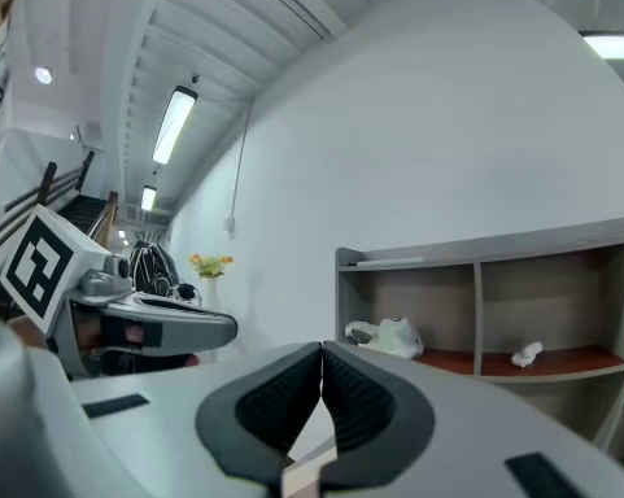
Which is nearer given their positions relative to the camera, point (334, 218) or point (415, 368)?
point (415, 368)

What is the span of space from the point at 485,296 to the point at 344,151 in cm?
66.5

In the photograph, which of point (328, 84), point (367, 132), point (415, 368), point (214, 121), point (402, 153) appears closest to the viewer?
point (415, 368)

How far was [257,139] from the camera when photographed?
1282 mm

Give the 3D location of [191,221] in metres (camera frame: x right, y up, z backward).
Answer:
(-1.587, 0.362, -2.373)

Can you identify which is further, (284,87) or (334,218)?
(284,87)

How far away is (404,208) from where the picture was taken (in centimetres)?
52.2

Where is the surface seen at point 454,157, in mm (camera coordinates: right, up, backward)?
(384, 251, -427)

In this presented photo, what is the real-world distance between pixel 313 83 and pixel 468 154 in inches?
38.36

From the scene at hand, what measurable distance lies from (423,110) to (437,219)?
37.3 cm

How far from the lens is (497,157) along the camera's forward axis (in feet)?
1.137

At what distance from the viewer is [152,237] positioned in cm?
484.1

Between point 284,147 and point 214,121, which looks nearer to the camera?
point 284,147

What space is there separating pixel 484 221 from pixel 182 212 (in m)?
3.775

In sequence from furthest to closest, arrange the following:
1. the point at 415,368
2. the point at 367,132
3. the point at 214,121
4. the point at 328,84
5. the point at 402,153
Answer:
the point at 214,121 → the point at 328,84 → the point at 367,132 → the point at 402,153 → the point at 415,368

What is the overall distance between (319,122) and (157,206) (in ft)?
15.293

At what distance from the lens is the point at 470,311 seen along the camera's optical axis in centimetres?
36.6

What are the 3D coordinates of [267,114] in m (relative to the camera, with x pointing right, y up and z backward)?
(-0.332, 0.971, -1.253)

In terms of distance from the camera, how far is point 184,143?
84.46 inches

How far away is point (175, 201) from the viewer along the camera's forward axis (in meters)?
3.892

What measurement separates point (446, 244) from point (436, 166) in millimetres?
226

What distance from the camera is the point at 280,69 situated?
1301 millimetres

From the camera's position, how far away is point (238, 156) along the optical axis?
1.494 metres
